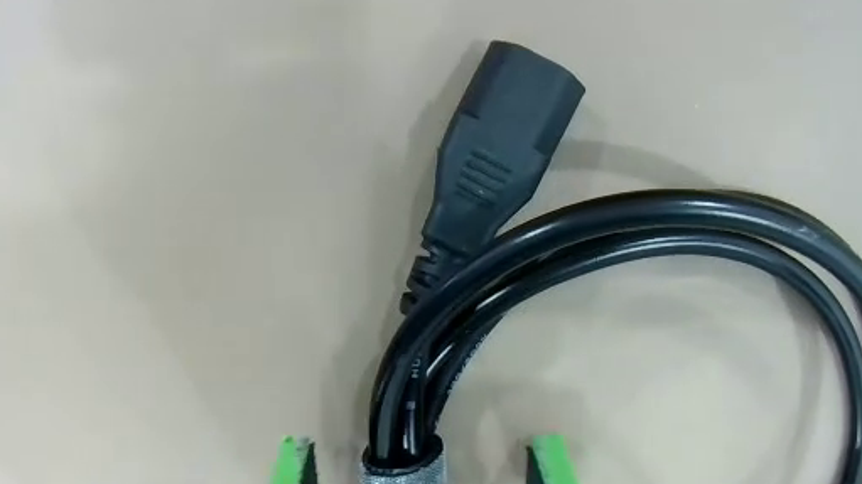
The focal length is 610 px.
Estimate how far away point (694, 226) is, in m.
0.124
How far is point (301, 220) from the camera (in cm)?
14.2
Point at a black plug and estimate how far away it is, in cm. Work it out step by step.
Pixel: (520, 98)
Endpoints: (424, 293), (542, 57)
Size in the image = sqrt((542 - 424)^2 + (293 - 57)^2) = 264 px
True size: about 5.5 cm
Depth = focal length * true size / size in the image = 610 * 5.5 / 264 = 12.7 cm
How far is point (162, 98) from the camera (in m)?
0.136
